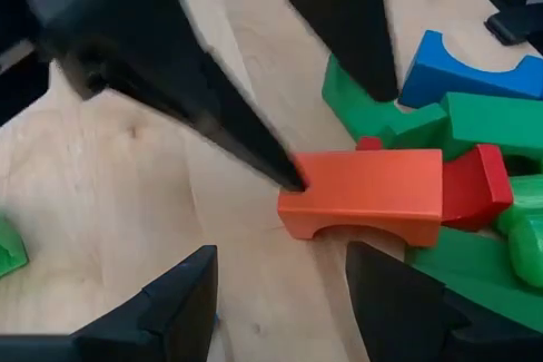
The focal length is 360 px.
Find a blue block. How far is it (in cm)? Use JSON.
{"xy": [438, 76], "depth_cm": 18.3}
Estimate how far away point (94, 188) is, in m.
0.183
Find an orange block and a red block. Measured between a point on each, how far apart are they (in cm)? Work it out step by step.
Orange block: pixel (374, 188), depth ≈ 13.1 cm
Red block: pixel (476, 179), depth ≈ 15.1 cm
Difference in the image plane ≈ 5.1 cm
Depth difference = 15.1 - 13.1 = 2.0 cm
Distance = √(difference in the image plane² + depth difference²) = √(5.1² + 2.0²) = 5.5 cm
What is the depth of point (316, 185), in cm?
13.9
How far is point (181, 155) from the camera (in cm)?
19.2
